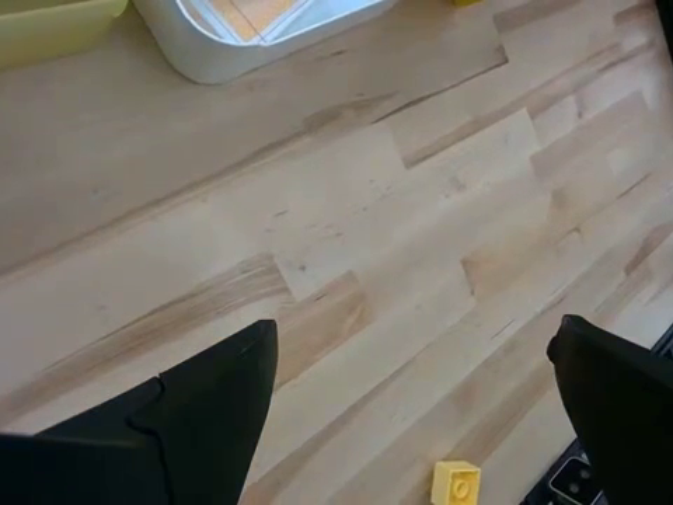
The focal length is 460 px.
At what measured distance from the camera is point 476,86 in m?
0.389

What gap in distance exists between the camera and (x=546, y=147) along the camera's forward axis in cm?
42.6

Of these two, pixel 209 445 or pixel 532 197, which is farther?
pixel 532 197

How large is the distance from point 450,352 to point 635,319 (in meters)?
0.269

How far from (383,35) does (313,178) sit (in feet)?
0.428

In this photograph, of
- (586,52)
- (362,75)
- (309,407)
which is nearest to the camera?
(309,407)

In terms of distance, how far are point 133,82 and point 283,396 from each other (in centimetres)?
21.6

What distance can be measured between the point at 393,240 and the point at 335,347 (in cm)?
9.2

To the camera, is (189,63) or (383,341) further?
(383,341)

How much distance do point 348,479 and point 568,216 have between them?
321 mm

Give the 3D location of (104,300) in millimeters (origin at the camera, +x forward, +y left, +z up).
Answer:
(267, 131, -28)

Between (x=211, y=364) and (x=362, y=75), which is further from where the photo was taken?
(x=362, y=75)

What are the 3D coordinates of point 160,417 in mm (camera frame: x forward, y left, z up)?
(64, 24, -23)

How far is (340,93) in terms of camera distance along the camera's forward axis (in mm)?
333

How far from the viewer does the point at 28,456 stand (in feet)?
0.139

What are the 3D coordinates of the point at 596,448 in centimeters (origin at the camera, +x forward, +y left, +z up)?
(8.4, -5.1, -3.8)

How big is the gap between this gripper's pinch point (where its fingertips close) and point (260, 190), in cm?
21.9

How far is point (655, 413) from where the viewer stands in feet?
0.220

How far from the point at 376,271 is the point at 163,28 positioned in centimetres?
20.4

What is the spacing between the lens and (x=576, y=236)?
0.443 meters

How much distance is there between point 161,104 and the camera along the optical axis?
0.924ft

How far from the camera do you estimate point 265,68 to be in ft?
1.016

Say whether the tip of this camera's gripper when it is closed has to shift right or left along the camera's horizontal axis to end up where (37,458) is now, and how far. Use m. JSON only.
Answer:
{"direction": "left", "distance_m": 0.046}

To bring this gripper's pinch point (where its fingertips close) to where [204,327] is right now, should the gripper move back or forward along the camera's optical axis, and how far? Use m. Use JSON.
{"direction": "forward", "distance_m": 0.181}

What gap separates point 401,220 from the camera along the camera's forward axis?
1.157ft

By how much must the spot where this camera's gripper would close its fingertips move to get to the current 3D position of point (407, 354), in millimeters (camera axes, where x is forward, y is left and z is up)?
(244, -37, -60)

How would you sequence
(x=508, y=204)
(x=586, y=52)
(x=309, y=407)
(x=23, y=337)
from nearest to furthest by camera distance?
(x=23, y=337) < (x=309, y=407) < (x=508, y=204) < (x=586, y=52)
